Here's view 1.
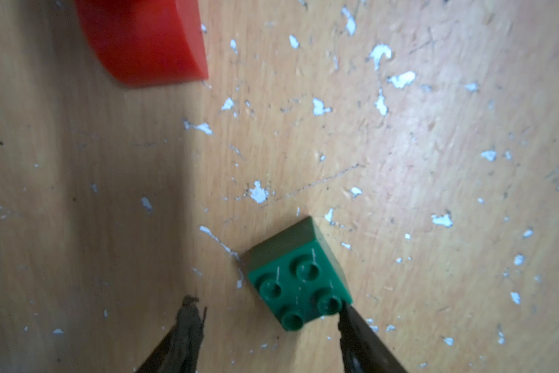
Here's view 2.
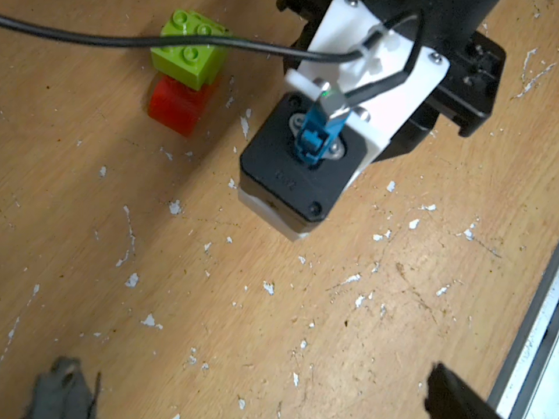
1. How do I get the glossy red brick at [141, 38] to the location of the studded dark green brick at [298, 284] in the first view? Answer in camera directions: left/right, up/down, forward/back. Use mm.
Right: 50mm, down: 78mm, forward: 24mm.
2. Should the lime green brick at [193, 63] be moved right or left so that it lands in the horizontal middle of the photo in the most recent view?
Right.
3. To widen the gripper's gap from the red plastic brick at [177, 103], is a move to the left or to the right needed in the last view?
Right.
